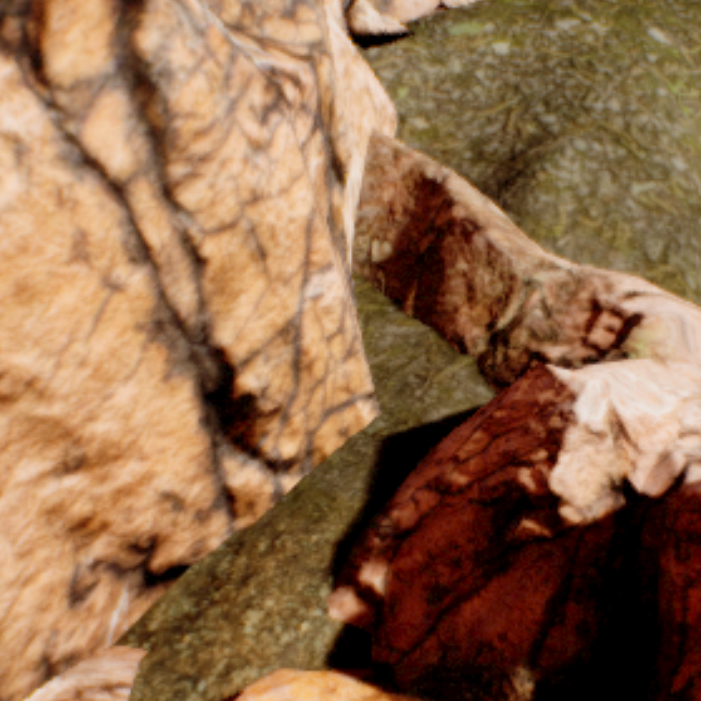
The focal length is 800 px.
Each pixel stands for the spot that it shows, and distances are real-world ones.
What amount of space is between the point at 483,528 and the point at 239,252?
22.4 feet

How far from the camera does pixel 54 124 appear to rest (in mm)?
11973

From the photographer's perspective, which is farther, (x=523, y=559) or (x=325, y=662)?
(x=325, y=662)

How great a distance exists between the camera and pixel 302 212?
16.7 metres

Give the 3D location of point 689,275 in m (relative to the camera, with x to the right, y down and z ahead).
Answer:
(10.63, -2.34, 23.80)

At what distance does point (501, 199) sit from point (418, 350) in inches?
269

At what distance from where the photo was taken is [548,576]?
1384 cm

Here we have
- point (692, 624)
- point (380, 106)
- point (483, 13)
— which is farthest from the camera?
point (483, 13)

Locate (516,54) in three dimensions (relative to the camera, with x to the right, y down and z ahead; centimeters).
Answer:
(683, -1169, 3228)

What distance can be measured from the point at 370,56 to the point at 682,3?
15.6 metres

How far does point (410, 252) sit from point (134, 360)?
40.9 feet

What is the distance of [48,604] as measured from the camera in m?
14.3

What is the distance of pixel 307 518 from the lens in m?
18.2

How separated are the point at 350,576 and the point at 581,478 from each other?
17.0 ft

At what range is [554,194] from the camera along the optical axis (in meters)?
25.8

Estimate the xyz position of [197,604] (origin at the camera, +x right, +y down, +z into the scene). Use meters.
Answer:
(-2.94, 5.18, 16.71)

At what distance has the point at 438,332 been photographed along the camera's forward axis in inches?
892

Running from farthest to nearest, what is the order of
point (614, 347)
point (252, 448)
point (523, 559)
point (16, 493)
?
point (614, 347), point (252, 448), point (523, 559), point (16, 493)

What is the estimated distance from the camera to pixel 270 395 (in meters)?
17.2

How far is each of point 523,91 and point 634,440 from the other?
18.8 metres

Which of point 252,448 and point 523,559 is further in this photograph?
point 252,448

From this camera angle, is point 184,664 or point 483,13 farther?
point 483,13

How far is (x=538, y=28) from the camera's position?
110ft
